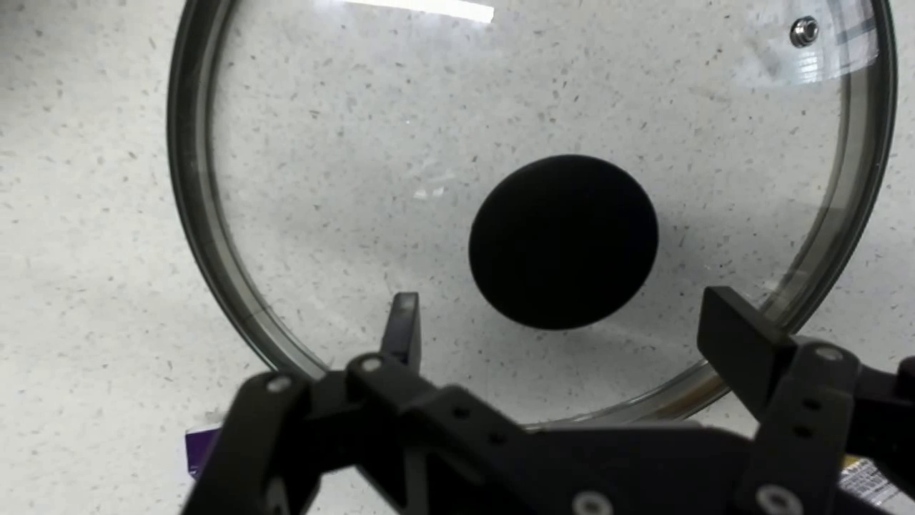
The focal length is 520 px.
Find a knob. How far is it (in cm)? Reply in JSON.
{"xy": [565, 244], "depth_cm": 16.2}
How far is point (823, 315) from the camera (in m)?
0.26
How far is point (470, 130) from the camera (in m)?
0.21
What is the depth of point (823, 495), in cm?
7.2
